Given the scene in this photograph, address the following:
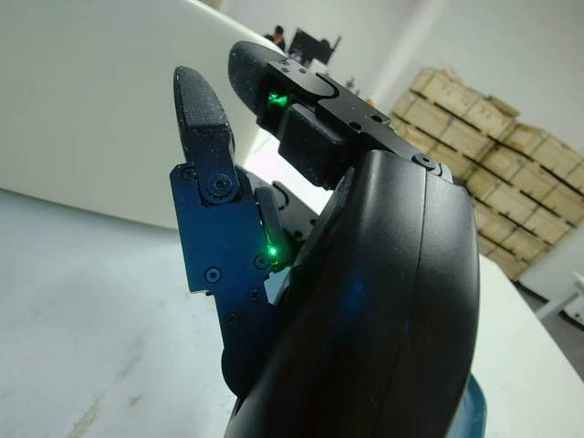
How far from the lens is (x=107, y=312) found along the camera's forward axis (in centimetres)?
21.8

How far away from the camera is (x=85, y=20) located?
18.8cm

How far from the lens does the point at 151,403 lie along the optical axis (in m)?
0.186

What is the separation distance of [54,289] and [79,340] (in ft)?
0.160

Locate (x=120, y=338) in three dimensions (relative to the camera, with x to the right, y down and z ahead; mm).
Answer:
(-123, 95, 208)

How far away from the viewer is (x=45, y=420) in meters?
0.154

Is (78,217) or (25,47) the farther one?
(78,217)

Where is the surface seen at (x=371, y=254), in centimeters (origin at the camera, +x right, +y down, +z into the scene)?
(1.8, 0.8, 5.6)

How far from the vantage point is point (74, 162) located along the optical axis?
0.804 feet

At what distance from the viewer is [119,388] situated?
7.26 inches

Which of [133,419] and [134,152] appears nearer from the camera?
[133,419]

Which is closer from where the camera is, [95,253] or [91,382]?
[91,382]

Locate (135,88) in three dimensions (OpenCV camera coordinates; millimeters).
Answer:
(-118, -101, 220)

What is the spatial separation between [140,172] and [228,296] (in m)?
0.236

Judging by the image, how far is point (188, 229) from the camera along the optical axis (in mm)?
73

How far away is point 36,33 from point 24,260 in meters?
0.171

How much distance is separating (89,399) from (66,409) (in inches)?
0.52

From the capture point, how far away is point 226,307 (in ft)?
0.230

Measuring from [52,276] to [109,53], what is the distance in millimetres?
180

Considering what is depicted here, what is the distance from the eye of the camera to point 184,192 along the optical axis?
75mm

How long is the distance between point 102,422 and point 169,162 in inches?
7.93
